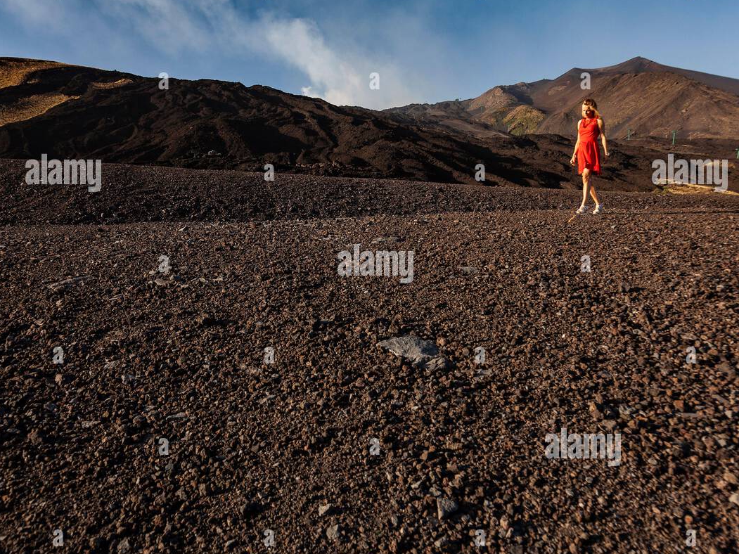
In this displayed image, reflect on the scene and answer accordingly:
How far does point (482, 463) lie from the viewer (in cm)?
252

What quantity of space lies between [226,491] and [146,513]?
390mm

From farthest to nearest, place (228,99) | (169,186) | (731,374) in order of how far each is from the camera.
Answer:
(228,99) > (169,186) > (731,374)

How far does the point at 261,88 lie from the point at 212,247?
40.8m

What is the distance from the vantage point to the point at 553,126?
75.9 metres

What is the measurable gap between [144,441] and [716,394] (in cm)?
359

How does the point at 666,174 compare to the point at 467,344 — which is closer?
the point at 467,344

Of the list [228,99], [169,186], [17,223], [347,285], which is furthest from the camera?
[228,99]

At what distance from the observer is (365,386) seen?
321 cm

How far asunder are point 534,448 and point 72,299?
4355 millimetres

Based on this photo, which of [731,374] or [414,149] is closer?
[731,374]

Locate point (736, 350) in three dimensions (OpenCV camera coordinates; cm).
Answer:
(264, 53, 324)

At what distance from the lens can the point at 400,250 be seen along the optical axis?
587 centimetres

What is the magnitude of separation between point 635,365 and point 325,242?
13.7ft

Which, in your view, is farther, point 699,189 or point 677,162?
point 677,162

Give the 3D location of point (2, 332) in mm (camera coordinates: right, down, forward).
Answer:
(-3093, 475, 3894)

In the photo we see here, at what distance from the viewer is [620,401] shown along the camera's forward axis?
115 inches

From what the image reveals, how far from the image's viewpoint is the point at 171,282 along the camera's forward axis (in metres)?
4.95

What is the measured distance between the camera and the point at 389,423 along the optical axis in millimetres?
2856

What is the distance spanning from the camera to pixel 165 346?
3.70 metres

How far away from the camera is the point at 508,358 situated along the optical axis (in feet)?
11.2

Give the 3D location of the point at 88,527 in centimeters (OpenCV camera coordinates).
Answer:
(-138, 124, 222)

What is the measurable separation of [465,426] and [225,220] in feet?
23.9
